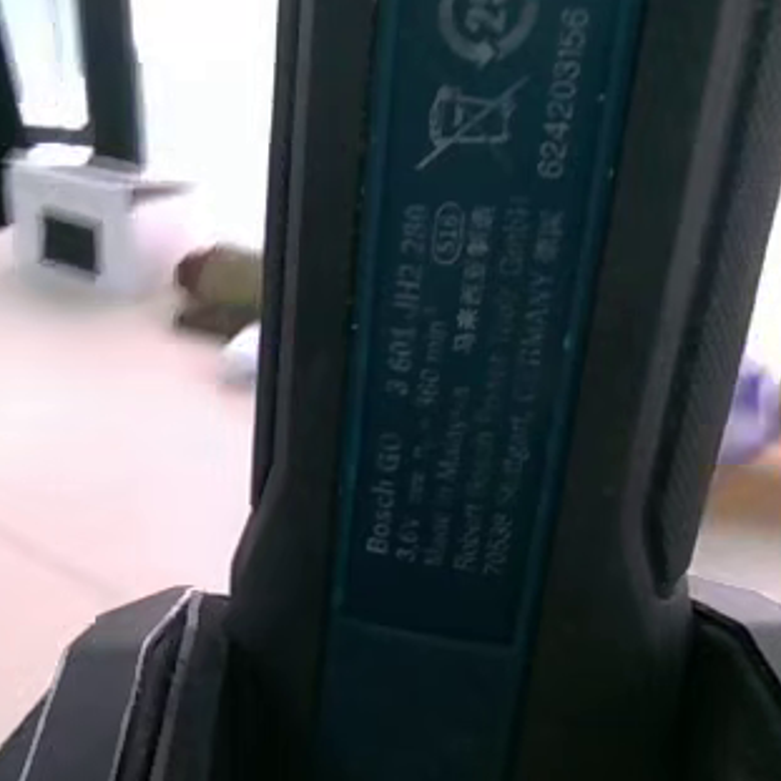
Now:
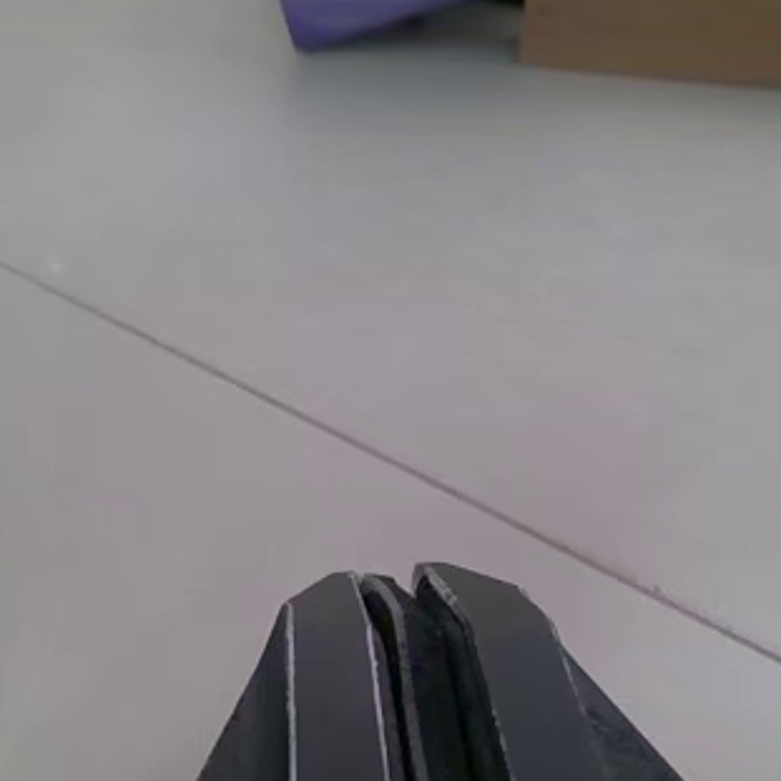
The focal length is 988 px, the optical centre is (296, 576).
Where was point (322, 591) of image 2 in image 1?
on the gripper
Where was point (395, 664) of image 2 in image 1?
on the gripper
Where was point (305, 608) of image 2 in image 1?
on the gripper
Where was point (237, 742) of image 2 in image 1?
on the gripper
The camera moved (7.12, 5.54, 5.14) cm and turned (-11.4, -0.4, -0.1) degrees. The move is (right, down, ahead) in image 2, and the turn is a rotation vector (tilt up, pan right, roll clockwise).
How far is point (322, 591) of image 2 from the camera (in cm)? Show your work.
Match in image 1: it moves with the camera, so can't triangulate
Depth by eye ≈ 8.1 cm
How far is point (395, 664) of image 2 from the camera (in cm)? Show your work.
Match in image 1: it moves with the camera, so can't triangulate
Depth by eye ≈ 7.5 cm
